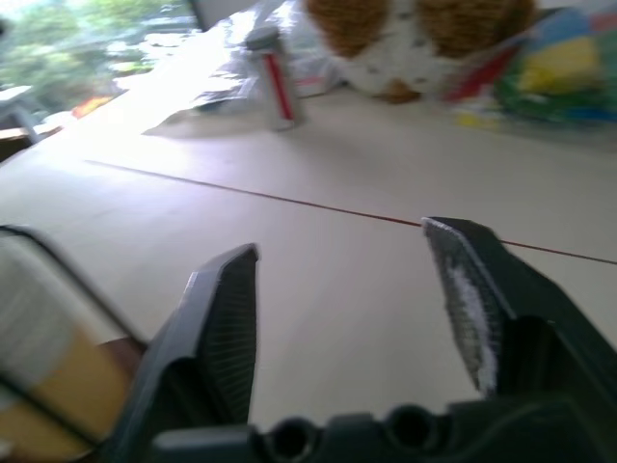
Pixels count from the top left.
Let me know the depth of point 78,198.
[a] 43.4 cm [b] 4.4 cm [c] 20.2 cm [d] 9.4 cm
a
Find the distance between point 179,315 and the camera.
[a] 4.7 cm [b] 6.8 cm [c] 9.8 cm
b
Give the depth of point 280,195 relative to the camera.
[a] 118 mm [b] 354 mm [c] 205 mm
b
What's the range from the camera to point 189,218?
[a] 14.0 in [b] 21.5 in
a
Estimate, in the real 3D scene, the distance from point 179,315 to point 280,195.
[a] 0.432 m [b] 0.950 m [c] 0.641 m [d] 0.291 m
d
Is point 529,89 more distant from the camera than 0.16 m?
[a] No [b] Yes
b
